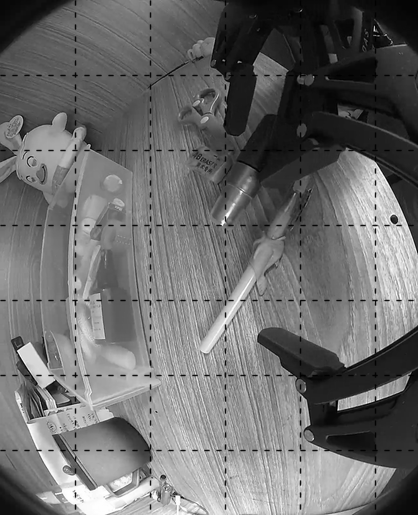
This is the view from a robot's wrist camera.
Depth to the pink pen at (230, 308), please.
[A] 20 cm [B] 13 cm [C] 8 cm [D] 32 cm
B
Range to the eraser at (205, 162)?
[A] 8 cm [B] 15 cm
B
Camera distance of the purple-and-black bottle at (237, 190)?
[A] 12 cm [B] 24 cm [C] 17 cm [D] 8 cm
A
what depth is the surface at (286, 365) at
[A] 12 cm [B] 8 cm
B
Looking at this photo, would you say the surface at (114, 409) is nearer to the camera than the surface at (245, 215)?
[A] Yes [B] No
B
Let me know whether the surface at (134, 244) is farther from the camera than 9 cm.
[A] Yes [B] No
A
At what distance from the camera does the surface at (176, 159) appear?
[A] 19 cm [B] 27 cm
A
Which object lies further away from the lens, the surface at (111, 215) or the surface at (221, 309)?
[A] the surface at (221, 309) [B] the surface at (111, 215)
B
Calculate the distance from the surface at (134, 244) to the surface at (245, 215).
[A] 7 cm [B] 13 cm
B
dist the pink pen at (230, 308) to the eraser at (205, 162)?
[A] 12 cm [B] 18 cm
A
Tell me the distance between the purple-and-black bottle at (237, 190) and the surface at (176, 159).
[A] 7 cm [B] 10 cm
B
